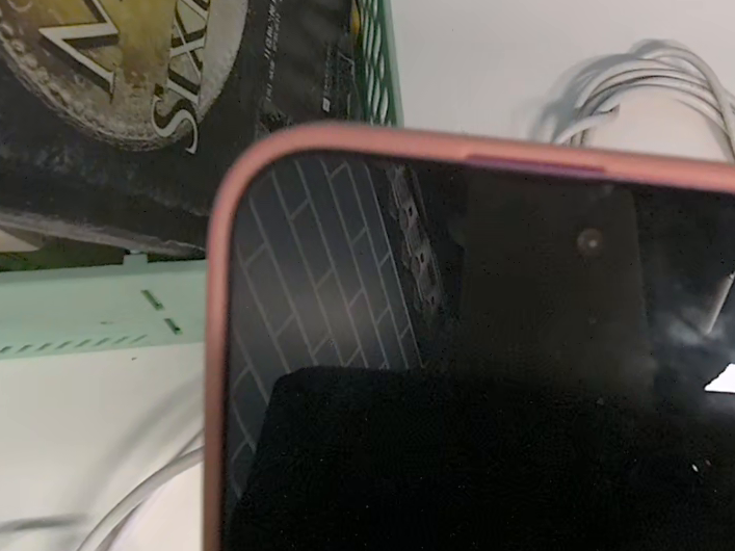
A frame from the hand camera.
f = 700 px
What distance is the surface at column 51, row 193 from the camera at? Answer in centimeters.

16.0

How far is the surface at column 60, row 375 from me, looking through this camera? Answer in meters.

0.288

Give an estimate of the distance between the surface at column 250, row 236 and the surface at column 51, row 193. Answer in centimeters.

9.8

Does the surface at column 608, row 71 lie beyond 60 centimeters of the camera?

no

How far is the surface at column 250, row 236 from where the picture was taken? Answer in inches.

3.1

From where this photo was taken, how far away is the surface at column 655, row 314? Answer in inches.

2.7

